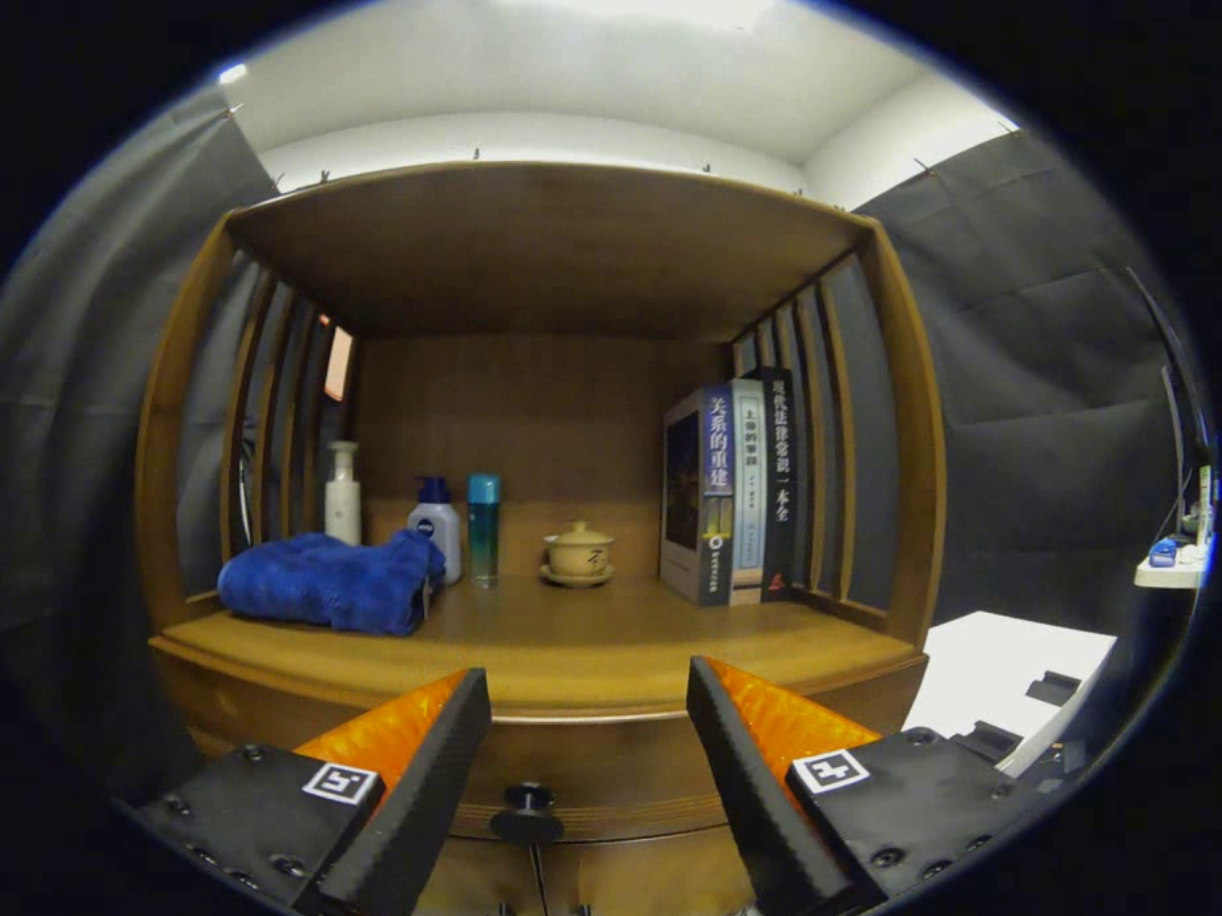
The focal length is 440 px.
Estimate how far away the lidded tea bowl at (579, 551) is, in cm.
50.7
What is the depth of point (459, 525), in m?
0.491
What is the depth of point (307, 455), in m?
0.427
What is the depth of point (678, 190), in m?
0.242
